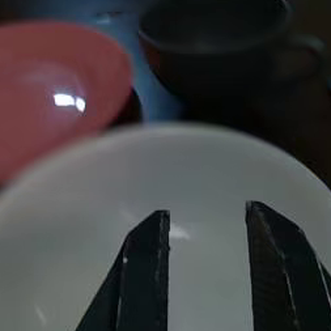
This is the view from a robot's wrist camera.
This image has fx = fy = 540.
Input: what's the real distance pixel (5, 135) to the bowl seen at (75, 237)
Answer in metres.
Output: 0.132
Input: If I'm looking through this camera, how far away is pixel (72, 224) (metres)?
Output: 0.246
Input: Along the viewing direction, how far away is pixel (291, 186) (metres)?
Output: 0.219
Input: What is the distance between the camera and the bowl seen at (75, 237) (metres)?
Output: 0.243
